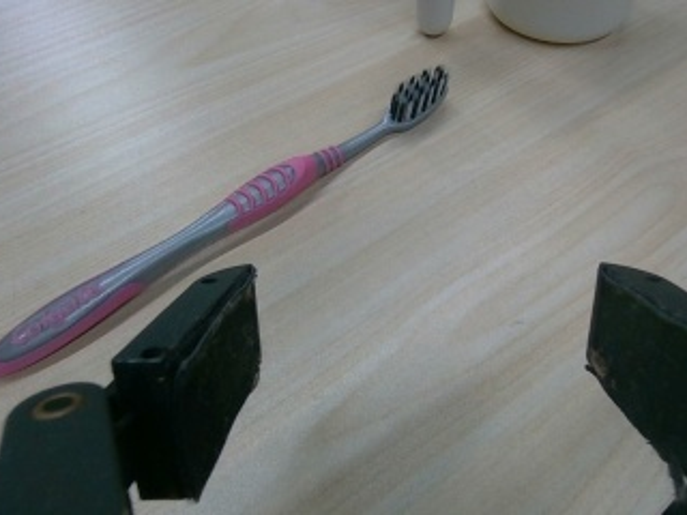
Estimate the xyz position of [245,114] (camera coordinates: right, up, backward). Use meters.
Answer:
(-0.041, 0.061, -0.202)

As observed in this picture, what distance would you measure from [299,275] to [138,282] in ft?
0.167

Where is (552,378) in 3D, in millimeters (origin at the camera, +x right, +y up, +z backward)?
(61, -35, -129)

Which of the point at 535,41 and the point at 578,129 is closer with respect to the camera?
the point at 578,129

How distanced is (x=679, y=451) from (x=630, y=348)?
0.018 meters

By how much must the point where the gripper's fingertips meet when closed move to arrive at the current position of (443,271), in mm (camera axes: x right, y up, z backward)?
(12, 3, -40)

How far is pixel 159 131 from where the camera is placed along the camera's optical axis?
0.201 meters

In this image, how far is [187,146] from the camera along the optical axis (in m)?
0.194

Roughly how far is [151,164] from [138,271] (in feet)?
0.180

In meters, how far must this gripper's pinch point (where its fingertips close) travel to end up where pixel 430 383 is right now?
0.035

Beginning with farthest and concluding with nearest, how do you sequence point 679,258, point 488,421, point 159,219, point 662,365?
point 159,219, point 679,258, point 488,421, point 662,365

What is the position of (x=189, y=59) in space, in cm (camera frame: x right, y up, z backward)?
(-7.2, 9.4, -22.7)

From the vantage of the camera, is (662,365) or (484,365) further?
(484,365)

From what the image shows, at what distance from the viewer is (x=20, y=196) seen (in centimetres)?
18.7

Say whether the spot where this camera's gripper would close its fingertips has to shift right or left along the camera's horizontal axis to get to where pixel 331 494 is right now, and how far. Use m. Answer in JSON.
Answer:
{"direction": "left", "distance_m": 0.024}

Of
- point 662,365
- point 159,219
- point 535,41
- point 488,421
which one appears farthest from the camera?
point 535,41

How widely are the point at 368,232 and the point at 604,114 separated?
116mm

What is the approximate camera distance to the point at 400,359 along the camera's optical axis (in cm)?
13.7

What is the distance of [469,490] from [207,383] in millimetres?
78

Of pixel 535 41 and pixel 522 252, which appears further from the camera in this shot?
pixel 535 41

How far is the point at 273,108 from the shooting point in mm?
203

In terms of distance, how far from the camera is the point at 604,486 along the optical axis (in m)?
0.113

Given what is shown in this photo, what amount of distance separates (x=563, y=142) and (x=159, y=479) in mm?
177

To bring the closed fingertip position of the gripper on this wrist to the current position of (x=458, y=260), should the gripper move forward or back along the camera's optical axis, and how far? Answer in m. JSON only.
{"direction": "forward", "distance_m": 0.042}

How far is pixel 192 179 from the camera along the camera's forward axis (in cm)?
18.4

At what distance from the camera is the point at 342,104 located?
0.661 feet

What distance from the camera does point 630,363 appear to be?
0.080m
